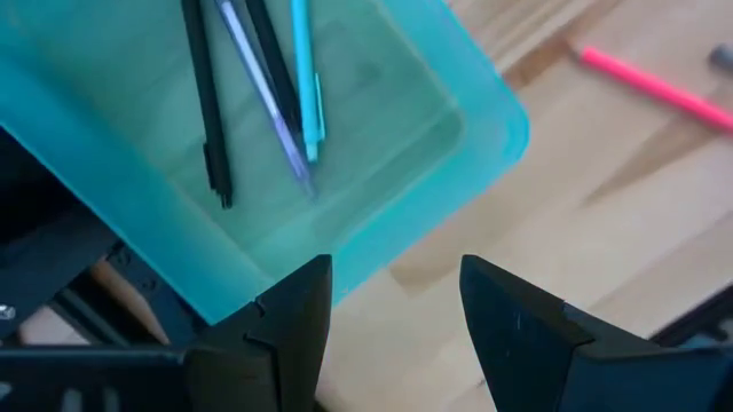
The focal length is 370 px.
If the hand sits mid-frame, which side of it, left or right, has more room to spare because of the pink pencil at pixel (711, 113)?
Left.

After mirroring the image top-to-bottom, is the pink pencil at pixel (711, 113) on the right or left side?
Right.

